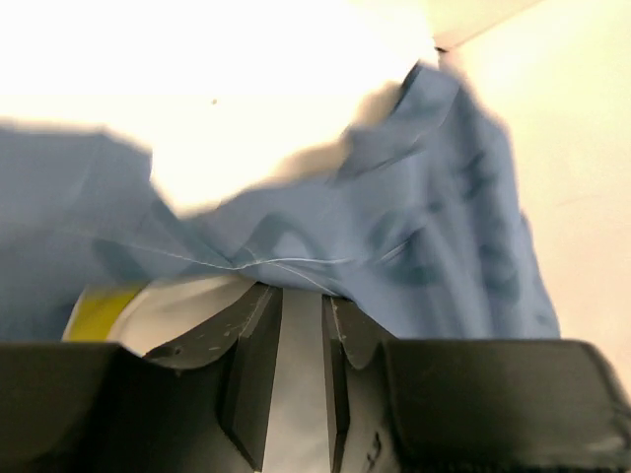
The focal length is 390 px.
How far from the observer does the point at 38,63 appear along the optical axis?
212 mm

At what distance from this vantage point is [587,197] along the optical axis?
67.5 centimetres

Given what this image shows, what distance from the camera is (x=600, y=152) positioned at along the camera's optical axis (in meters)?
0.650

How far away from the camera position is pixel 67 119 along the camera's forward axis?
0.219 meters

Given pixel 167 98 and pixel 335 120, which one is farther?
pixel 335 120

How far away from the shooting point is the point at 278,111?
350 mm

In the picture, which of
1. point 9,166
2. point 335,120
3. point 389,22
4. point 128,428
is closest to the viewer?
point 128,428

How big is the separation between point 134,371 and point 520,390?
3.8cm

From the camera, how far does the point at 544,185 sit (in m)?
0.713

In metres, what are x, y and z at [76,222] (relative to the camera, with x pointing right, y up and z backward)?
(-0.118, 0.009, -0.189)

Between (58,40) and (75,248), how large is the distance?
0.428 ft

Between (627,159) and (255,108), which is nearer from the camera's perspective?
(255,108)

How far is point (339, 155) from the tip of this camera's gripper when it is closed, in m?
0.274

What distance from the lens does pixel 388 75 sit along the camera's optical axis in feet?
1.727

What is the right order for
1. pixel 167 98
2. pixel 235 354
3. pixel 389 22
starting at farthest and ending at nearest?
pixel 389 22 > pixel 167 98 > pixel 235 354

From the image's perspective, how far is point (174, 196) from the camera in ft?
0.848

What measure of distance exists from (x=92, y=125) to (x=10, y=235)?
8.6 cm

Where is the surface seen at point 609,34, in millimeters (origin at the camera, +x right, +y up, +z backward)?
(469, 328, -613)

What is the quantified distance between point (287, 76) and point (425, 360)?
378 mm

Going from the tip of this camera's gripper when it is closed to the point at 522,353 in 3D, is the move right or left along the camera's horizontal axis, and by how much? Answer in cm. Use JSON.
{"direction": "right", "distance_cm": 2.4}

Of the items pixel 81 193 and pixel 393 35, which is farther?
pixel 393 35

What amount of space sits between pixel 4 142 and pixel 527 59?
78.3cm

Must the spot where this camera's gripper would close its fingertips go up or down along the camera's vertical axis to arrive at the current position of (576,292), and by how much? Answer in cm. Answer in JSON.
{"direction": "down", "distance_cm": 8.1}

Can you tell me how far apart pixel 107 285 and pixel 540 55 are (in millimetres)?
781

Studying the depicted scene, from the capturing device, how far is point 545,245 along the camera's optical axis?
734 mm

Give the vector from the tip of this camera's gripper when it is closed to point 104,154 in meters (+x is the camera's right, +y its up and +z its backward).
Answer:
(-0.115, 0.066, -0.070)

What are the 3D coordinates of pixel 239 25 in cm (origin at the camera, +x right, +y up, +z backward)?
(-6.7, 18.8, -33.7)
